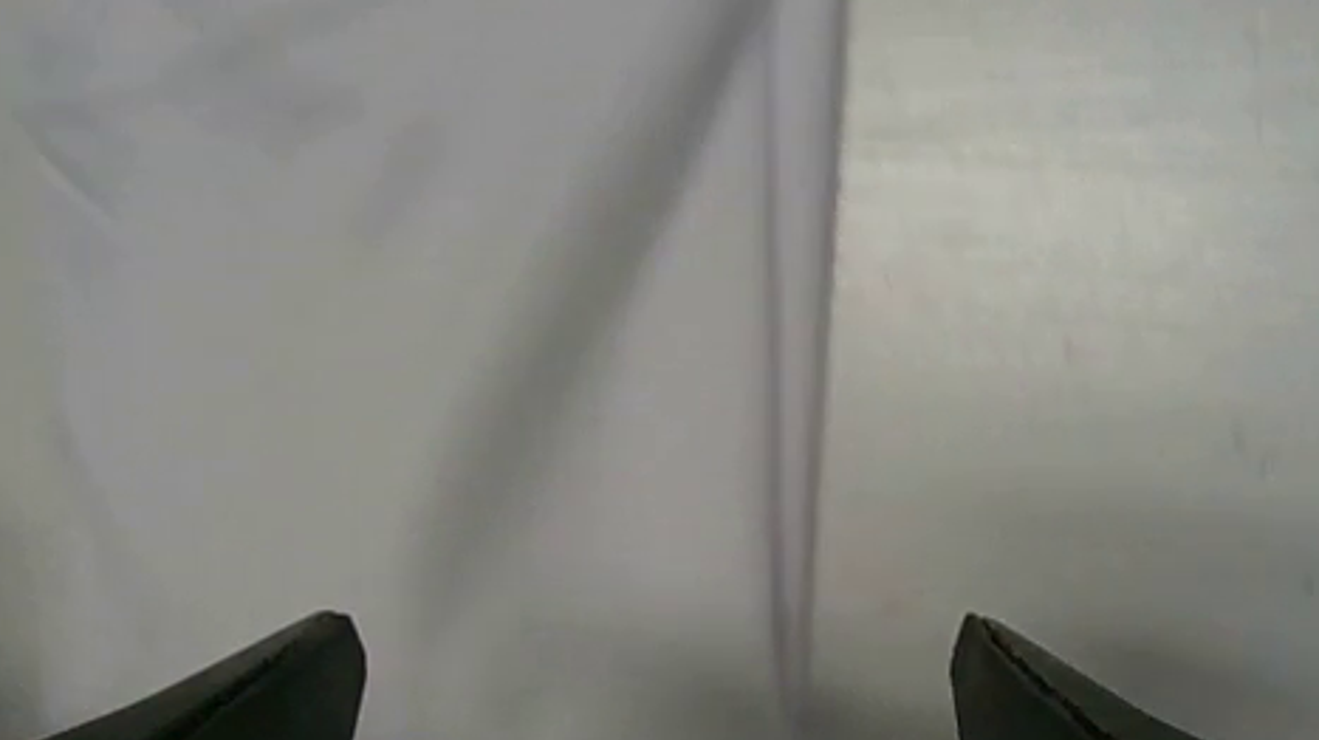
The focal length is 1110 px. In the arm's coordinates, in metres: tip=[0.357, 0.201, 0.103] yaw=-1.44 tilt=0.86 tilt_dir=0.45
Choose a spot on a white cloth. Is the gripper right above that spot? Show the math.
White cloth: at (433, 131)
Spot straight below the gripper: (823, 569)
Error right in the picture ≈ -0.092 m
Error up in the picture ≈ 0.098 m
Picture right, in the arm's axes = (cos(yaw), sin(yaw)) = (cos(-1.44), sin(-1.44)) = (0.130, -0.991)
Picture up, in the arm's axes = (-sin(yaw), cos(yaw)) = (0.991, 0.130)
Move = error right × picture right + error up × picture up = -0.092 × (0.130, -0.991) + 0.098 × (0.991, 0.130) = (0.085, 0.104) m
New position = tip + move = (0.357, 0.201) + (0.085, 0.104) = (0.442, 0.305) m
Length of the move = √(0.085² + 0.104²) = 0.134 m
Lined up (within 0.02 m)? 0.134 ≥ 0.02, so no
